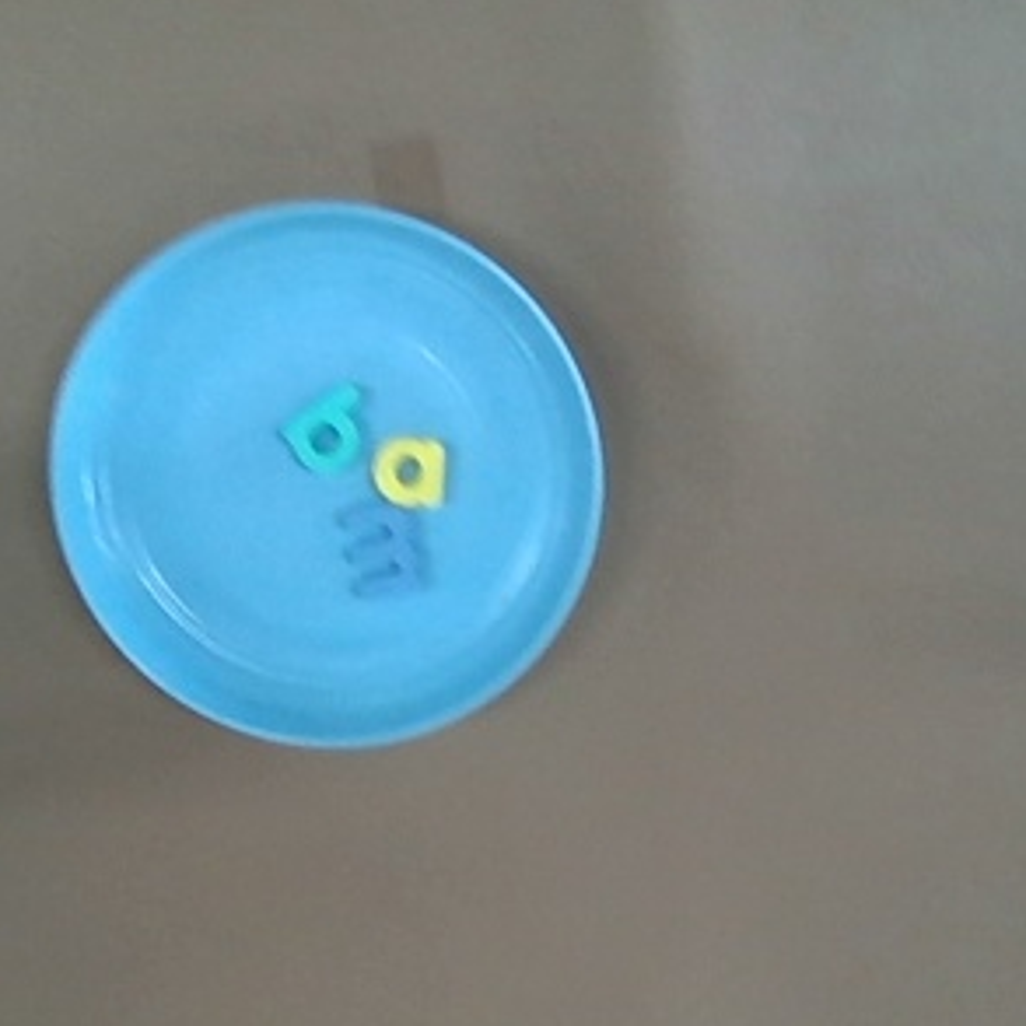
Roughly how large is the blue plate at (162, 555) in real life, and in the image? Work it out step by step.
Actual size ≈ 20.1 cm
Opposite edges: (128, 277), (524, 673)
Size in pixels = √((524 - 128)² + (673 - 277)²) = 560 px
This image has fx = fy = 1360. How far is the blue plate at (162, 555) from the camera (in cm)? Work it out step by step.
Distance = focal length × actual size / size in pixels = 1360 × 20.1 / 560 = 48.8 cm
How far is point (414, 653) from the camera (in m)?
0.523
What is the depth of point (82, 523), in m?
0.494
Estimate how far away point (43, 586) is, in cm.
52.1
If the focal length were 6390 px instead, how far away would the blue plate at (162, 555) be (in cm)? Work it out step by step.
Distance = focal length × actual size / size in pixels = 6390 × 20.1 / 560 = 229.4 cm
